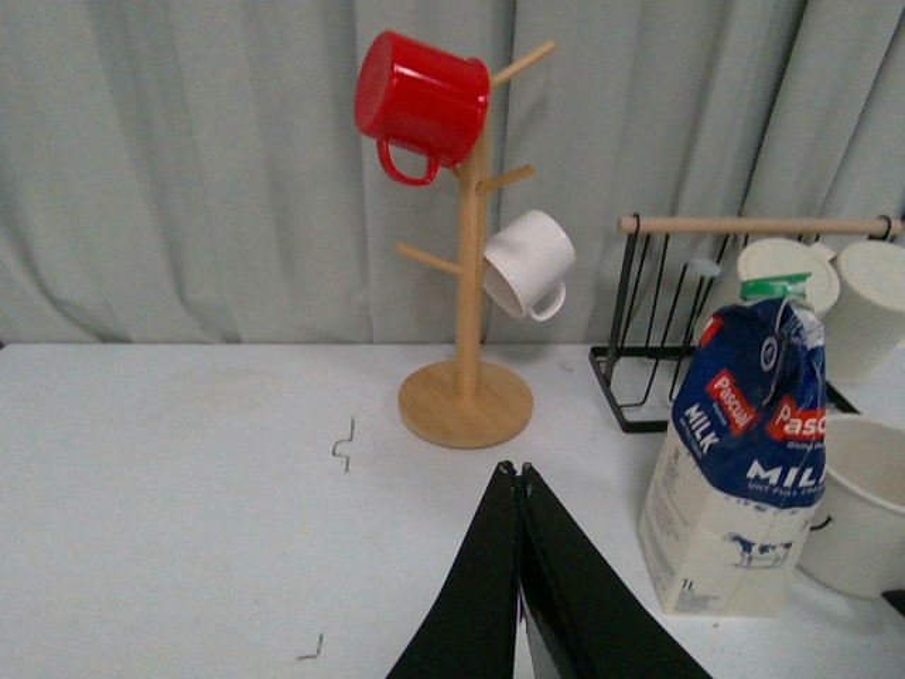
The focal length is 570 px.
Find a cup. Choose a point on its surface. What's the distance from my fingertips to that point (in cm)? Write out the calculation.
Where the fingertips would meet: at (502, 467), depth ≈ 10.2 cm
Cup: at (529, 258), depth ≈ 46.3 cm
Ahead = object depth - fingertip depth = 46.3 - 10.2 = 36.1 cm
Right of the fingertips ≈ 5.4 cm
Down from the fingertips ≈ -9.5 cm
Straight-line distance = √(ahead² + right² + down²) = √(36.1² + 5.4² + (-9.5)²) = 37.7 cm
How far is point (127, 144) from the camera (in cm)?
47.7
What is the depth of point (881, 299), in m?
0.42
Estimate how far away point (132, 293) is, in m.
0.57
